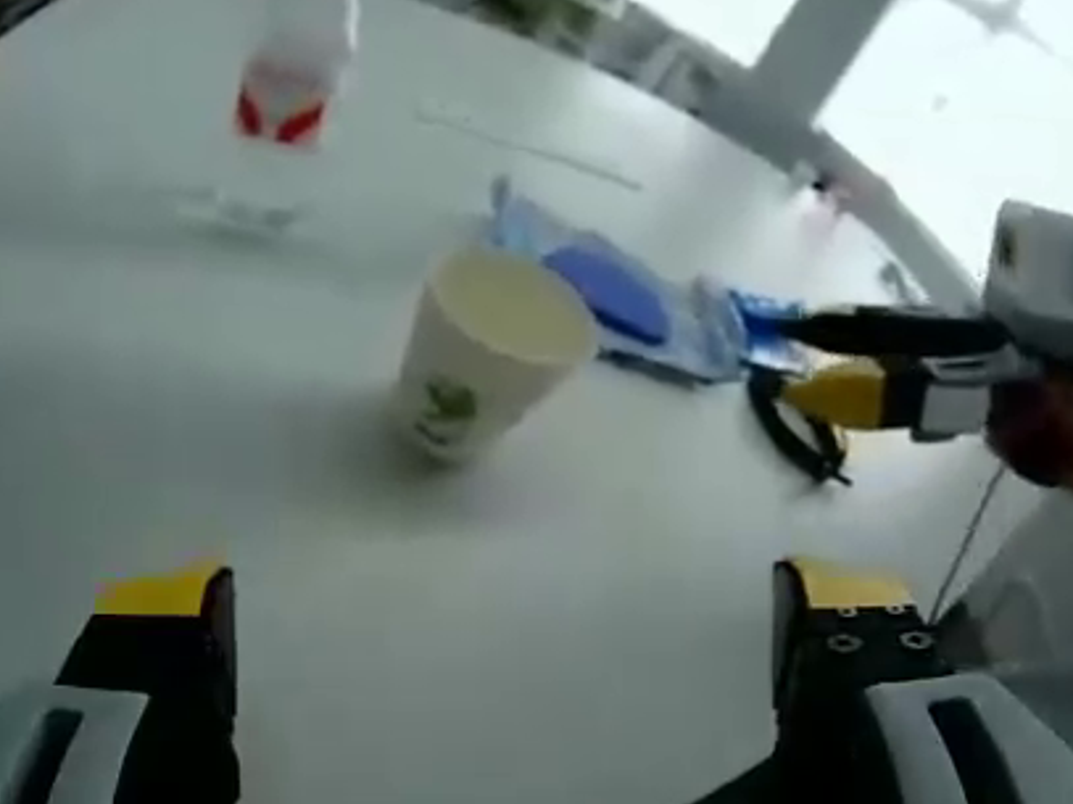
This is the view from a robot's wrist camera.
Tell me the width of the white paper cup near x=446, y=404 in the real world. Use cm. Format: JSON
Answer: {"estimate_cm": 6.3}
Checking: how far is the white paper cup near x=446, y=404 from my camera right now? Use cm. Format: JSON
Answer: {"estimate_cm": 22.2}
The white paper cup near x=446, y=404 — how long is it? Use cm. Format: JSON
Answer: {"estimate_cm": 9.5}
